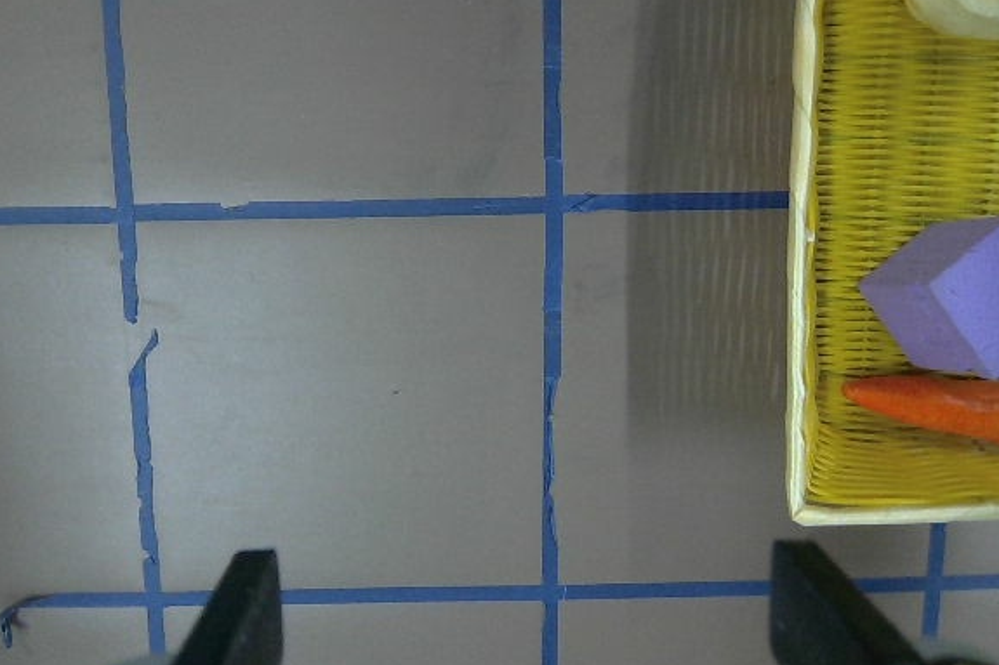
Question for the scene: gripper goes 50 cm ahead in its facing direction — is the yellow tray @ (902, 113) still beyond it? Yes or no? No.
On which side, left or right, of the fingers is the yellow tray? Reply in plain English. Compared with the jaws, the yellow tray is off to the right.
